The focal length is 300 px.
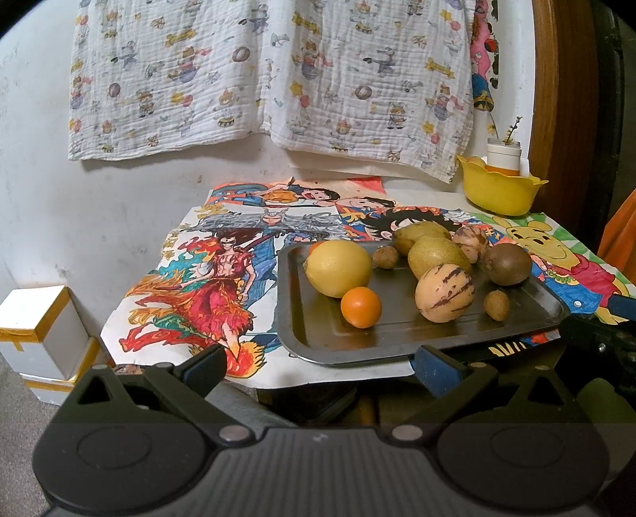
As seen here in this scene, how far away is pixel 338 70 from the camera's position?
1.622ft

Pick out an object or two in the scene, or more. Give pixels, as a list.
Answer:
- fruit tray (318, 342)

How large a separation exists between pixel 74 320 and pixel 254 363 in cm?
93.4

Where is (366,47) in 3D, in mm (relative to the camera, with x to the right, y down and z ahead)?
(95, -472, 472)

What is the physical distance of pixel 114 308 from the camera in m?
0.75

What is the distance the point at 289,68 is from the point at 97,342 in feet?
3.38

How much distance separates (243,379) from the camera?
0.644 ft

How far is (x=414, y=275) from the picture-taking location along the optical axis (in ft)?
1.07

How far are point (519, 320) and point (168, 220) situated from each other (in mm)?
720

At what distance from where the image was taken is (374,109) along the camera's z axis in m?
0.55

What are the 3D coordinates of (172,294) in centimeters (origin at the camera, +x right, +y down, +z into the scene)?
(-15.3, 1.9, 27.7)

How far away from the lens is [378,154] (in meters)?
0.60

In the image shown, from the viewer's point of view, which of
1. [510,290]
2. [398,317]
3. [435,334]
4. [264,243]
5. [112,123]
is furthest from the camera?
[112,123]

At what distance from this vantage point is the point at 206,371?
0.355 ft

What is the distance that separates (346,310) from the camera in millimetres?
242

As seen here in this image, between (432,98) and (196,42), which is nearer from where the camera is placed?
(196,42)

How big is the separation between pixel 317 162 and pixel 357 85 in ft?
0.64

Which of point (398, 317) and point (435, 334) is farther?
point (398, 317)
